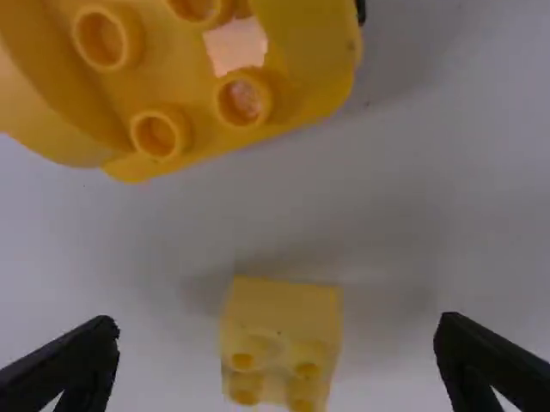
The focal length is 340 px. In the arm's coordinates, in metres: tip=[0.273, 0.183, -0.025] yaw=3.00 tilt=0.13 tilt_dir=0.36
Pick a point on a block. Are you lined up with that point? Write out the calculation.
Block: pixel (282, 338)
Going straight down, the gripper lands at: (278, 333)
Offset right in the picture ≈ 0.002 m
Offset up in the picture ≈ 0.008 m
Picture right, in the arm's axes = (cos(yaw), sin(yaw)) = (cos(3.00), sin(3.00)) = (-0.990, 0.141)
Picture up, in the arm's axes = (-sin(yaw), cos(yaw)) = (-0.141, -0.990)
Move = offset right × picture right + offset up × picture up = 0.002 × (-0.990, 0.141) + 0.008 × (-0.141, -0.990) = (-0.003, -0.008) m
New position = tip + move = (0.273, 0.183) + (-0.003, -0.008) = (0.270, 0.175) m
Length of the move = √((-0.003)² + (-0.008)²) = 0.009 m
Lined up (within 0.02 m)? 0.009 < 0.02, so yes
